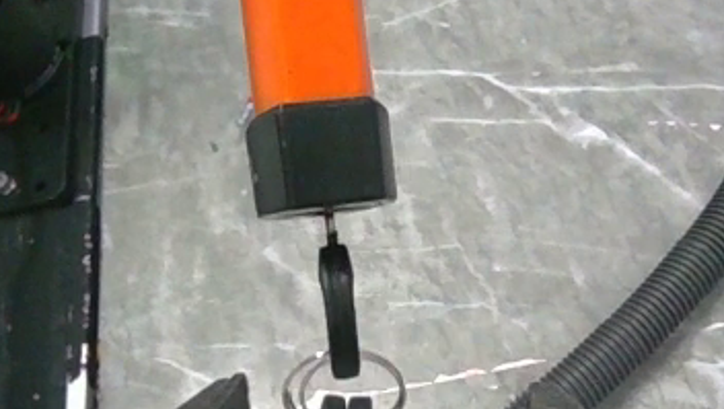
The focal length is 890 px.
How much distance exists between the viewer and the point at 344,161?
0.137 meters

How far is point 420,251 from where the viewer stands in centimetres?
43.8

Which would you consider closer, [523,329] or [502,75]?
[523,329]

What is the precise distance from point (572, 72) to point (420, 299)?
146mm

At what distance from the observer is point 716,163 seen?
0.421 meters

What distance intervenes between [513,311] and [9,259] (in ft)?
0.904

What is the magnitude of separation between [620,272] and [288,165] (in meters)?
0.302

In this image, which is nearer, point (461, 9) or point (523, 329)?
point (523, 329)

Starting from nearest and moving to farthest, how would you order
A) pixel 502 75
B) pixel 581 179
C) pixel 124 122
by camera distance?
1. pixel 581 179
2. pixel 502 75
3. pixel 124 122

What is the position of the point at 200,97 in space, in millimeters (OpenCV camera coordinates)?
(-91, -60, 523)

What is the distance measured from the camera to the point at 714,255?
37.9 centimetres

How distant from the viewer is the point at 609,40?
47.1cm

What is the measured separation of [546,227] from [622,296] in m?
0.051

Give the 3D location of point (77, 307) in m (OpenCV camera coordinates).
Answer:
(-0.148, 0.054, 0.473)

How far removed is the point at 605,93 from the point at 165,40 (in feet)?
0.860

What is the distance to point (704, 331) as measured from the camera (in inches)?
15.07

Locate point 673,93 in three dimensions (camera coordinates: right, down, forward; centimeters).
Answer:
(15.7, -5.6, 44.6)

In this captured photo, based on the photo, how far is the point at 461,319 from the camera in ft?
1.362

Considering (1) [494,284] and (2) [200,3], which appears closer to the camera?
(1) [494,284]

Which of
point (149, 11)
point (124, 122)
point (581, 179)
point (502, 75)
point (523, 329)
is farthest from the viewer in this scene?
point (149, 11)

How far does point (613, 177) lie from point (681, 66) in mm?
72

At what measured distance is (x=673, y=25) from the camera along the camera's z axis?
1.526 feet

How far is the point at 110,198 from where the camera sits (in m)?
0.504
